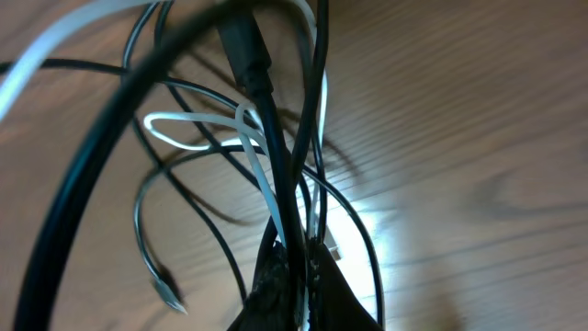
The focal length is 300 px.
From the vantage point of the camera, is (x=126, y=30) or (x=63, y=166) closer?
(x=126, y=30)

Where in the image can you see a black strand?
(275, 184)

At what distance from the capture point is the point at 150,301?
0.27 metres

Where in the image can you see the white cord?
[260, 173]

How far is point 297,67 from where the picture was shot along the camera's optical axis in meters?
0.19

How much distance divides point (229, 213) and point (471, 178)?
179mm

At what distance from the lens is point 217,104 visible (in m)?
0.21

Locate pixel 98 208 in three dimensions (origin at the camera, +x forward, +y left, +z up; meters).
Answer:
(0.241, 0.157, -0.036)

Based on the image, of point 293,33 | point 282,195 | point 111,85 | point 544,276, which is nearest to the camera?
point 282,195

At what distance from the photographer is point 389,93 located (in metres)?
0.19

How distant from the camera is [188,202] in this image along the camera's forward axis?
0.23 m

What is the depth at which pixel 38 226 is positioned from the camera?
0.827 feet

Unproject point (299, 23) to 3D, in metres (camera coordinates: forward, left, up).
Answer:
(0.184, -0.005, 0.087)

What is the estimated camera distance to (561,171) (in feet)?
0.66

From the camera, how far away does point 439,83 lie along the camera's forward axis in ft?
0.62

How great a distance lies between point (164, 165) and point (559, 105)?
270 mm

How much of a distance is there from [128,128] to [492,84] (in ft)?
0.82

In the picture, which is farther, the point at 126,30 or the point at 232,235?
the point at 232,235

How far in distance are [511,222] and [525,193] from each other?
24 mm
